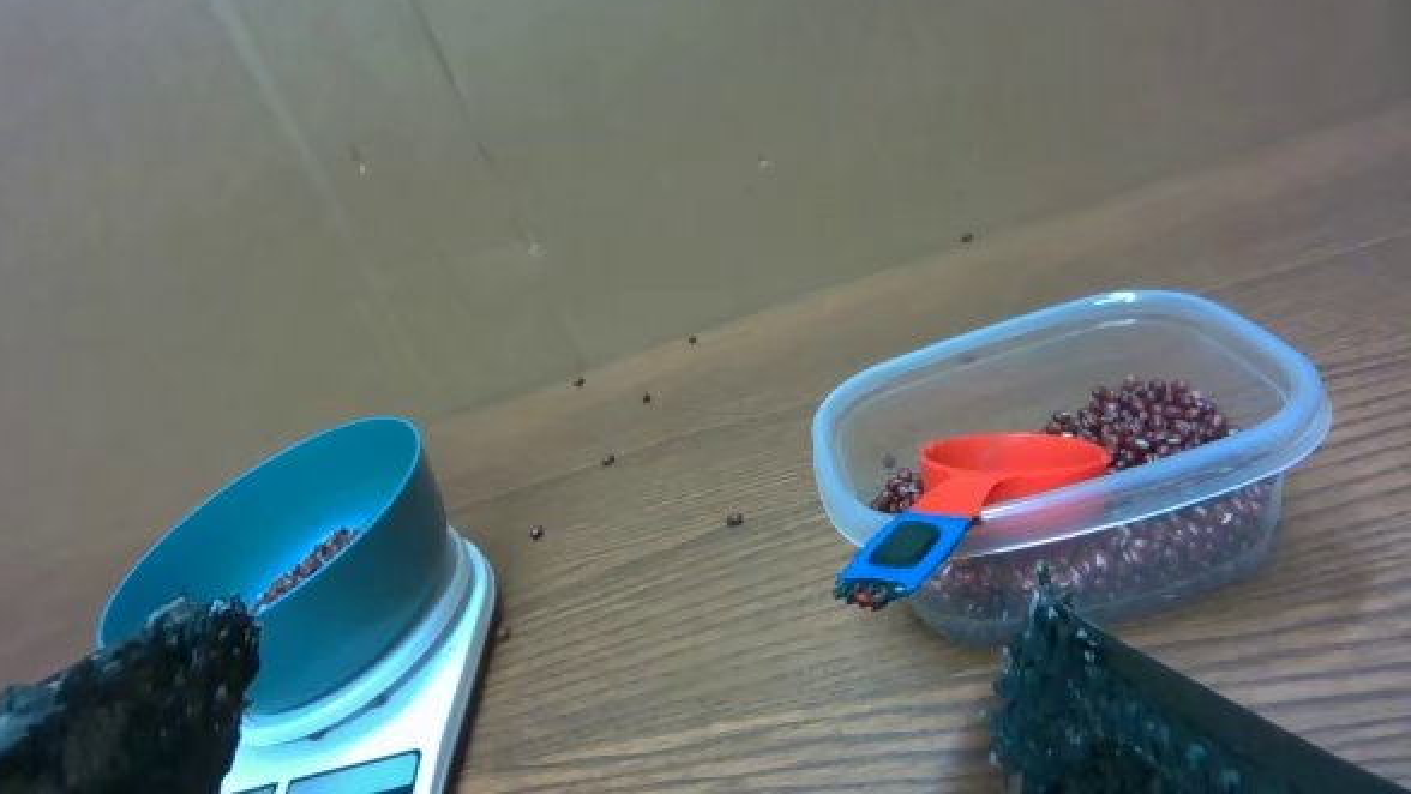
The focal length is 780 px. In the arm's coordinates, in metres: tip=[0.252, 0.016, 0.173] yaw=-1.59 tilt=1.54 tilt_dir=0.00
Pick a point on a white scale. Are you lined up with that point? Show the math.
White scale: at (363, 742)
Spot straight below the gripper: below the picture
Error right in the picture ~ -0.198 m
Error up in the picture ~ 0.159 m
Picture right, in the arm's axes = (cos(yaw), sin(yaw)) = (cos(-1.59), sin(-1.59)) = (-0.019, -1.000)
Picture up, in the arm's axes = (-sin(yaw), cos(yaw)) = (1.000, -0.019)
Move = error right * picture right + error up * picture up = -0.198 * (-0.019, -1.000) + 0.159 * (1.000, -0.019) = (0.163, 0.195) m
Goal = tip + move = (0.252, 0.016) + (0.163, 0.195) = (0.415, 0.211) m
Length of the move = sqrt(0.163**2 + 0.195**2) = 0.254 m
Lined up (within 0.02 m)? 0.254 >= 0.02, so no
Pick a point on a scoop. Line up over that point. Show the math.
Scoop: at (1057, 459)
Spot straight below the gripper: below the picture
Error right in the picture ~ 0.109 m
Error up in the picture ~ 0.170 m
Picture right, in the arm's axes = (cos(yaw), sin(yaw)) = (cos(-1.59), sin(-1.59)) = (-0.019, -1.000)
Picture up, in the arm's axes = (-sin(yaw), cos(yaw)) = (1.000, -0.019)
Move = error right * picture right + error up * picture up = 0.109 * (-0.019, -1.000) + 0.170 * (1.000, -0.019) = (0.168, -0.112) m
Goal = tip + move = (0.252, 0.016) + (0.168, -0.112) = (0.420, -0.096) m
Length of the move = sqrt(0.168**2 + (-0.112)**2) = 0.202 m
Already lined up (within 0.02 m)? 0.202 >= 0.02, so no
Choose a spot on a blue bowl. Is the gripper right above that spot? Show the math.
Blue bowl: at (351, 480)
Spot straight below the gripper: below the picture
Error right in the picture ~ -0.232 m
Error up in the picture ~ 0.307 m
Picture right, in the arm's axes = (cos(yaw), sin(yaw)) = (cos(-1.59), sin(-1.59)) = (-0.019, -1.000)
Picture up, in the arm's axes = (-sin(yaw), cos(yaw)) = (1.000, -0.019)
Move = error right * picture right + error up * picture up = -0.232 * (-0.019, -1.000) + 0.307 * (1.000, -0.019) = (0.311, 0.226) m
Goal = tip + move = (0.252, 0.016) + (0.311, 0.226) = (0.563, 0.242) m
Length of the move = sqrt(0.311**2 + 0.226**2) = 0.384 m
Lined up (within 0.02 m)? 0.384 >= 0.02, so no
